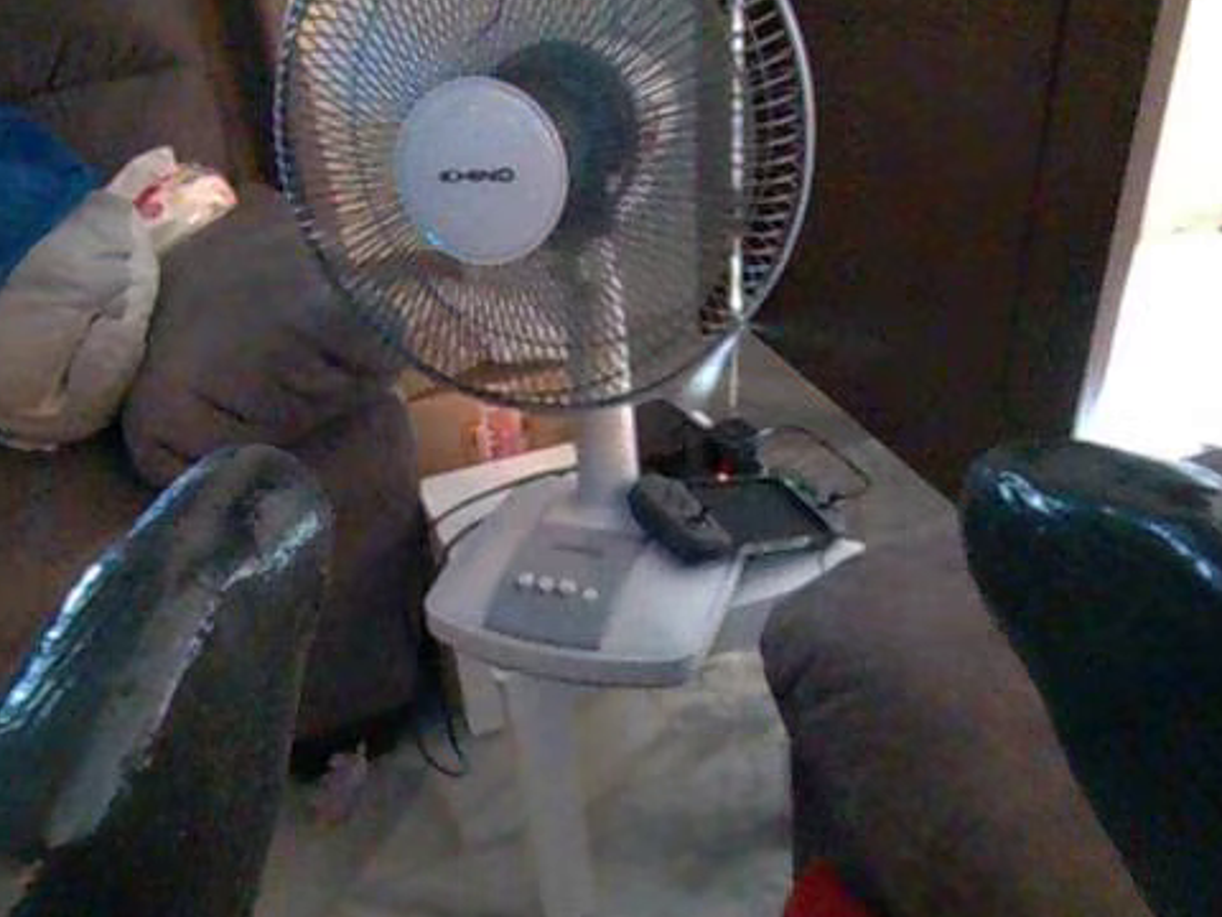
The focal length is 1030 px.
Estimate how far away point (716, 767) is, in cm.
112.5
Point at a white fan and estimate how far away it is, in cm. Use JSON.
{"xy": [540, 156], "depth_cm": 56.1}
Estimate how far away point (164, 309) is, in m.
1.001
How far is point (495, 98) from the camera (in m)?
0.554
